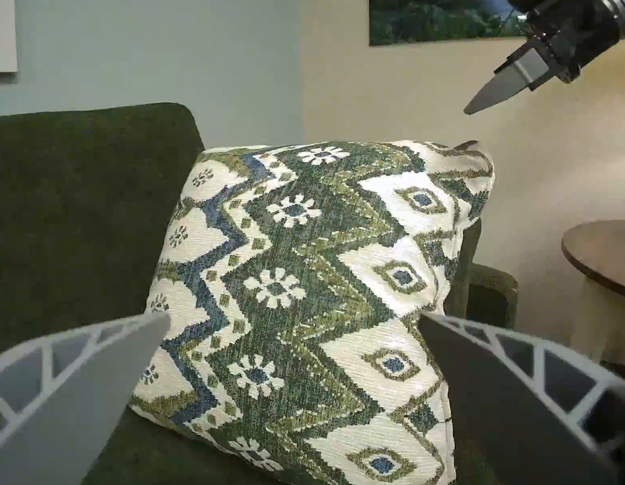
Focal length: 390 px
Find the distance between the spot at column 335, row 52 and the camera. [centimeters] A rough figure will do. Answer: 160 centimeters
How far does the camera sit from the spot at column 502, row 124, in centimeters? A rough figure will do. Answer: 136 centimeters
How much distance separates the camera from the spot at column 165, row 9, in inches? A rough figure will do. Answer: 42 inches
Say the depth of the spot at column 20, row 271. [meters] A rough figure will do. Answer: 0.52 meters
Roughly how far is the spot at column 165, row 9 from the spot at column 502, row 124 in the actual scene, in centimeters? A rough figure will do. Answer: 121 centimeters
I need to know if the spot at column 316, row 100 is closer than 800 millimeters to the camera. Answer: No
